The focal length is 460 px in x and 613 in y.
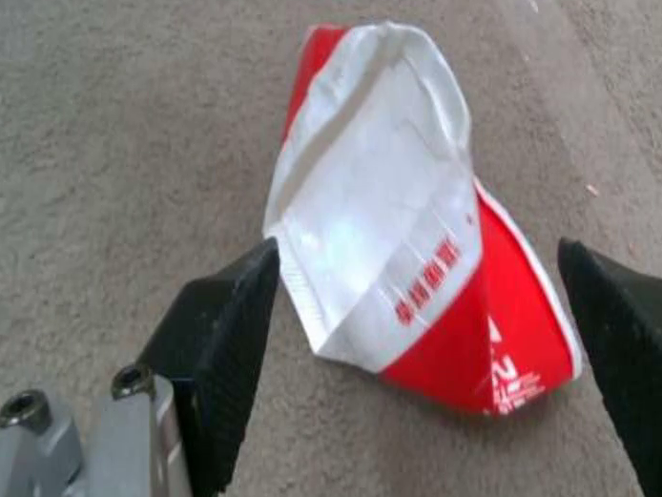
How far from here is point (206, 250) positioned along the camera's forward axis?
0.223 meters

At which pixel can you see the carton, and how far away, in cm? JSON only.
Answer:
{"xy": [406, 222], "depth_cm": 18.1}

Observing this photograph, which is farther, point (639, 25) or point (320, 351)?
point (639, 25)

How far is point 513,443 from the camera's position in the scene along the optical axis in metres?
0.191

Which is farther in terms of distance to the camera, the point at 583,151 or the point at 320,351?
the point at 583,151

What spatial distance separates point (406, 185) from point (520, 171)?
0.341ft

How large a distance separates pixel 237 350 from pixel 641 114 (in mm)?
287

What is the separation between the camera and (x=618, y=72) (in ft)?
0.945

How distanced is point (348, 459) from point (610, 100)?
23.4 cm

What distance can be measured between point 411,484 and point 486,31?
0.225 m

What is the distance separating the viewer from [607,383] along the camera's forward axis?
0.098m

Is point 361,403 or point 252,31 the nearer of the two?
point 361,403

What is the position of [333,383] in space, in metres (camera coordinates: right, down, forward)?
(0.002, 0.044, 0.201)

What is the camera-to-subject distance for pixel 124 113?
25.6 centimetres

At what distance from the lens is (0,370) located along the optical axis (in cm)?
19.6

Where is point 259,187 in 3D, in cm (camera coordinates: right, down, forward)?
(-3.5, -2.3, 23.9)

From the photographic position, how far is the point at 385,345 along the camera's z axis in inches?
7.38

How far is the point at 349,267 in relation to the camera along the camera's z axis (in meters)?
0.195
